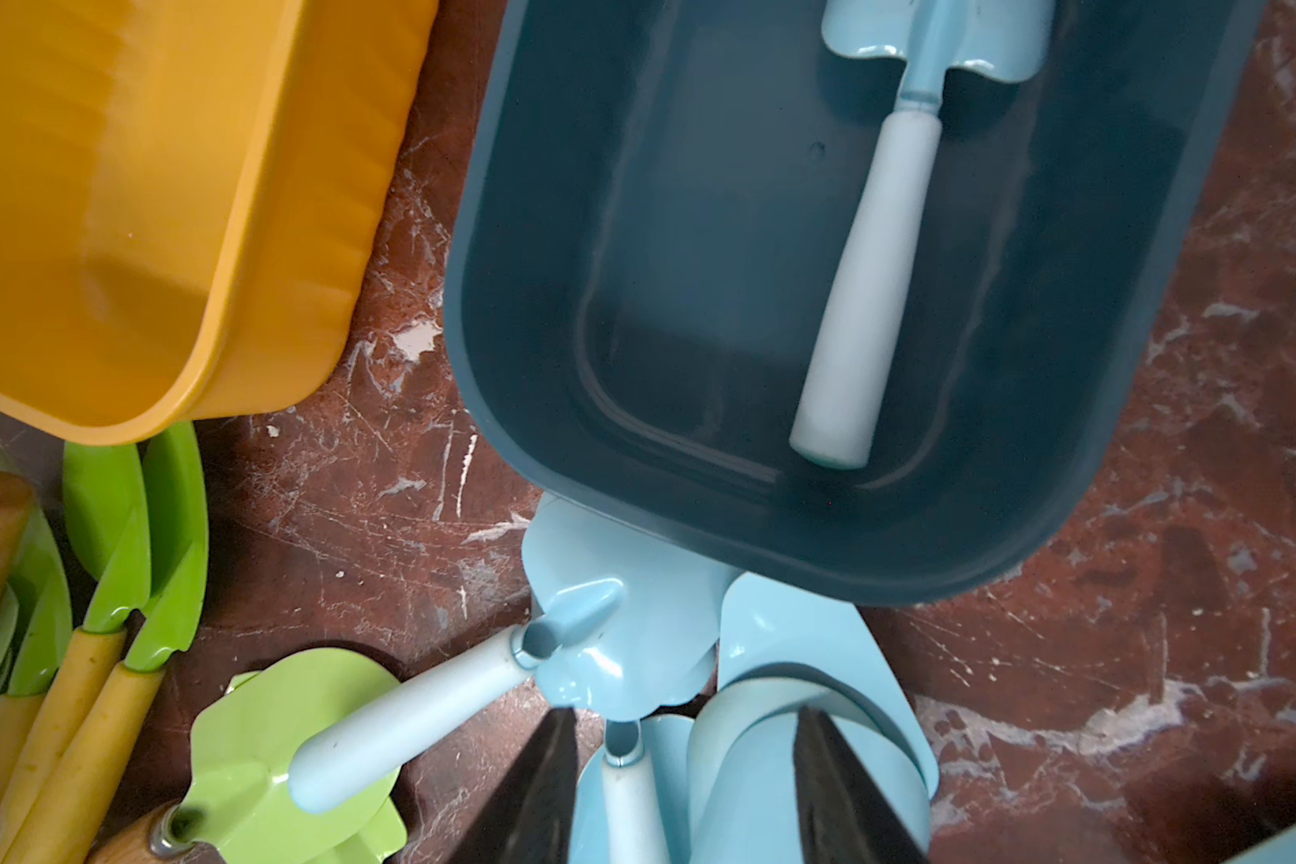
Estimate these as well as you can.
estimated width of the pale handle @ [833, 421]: 0.9 inches
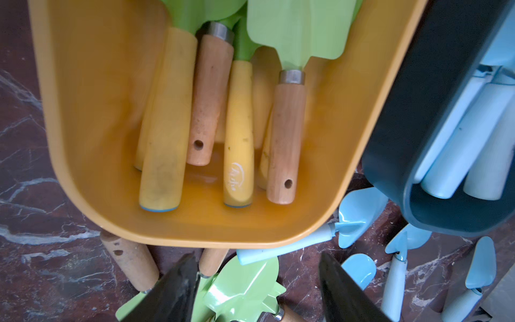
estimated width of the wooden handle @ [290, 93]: 0.9 inches
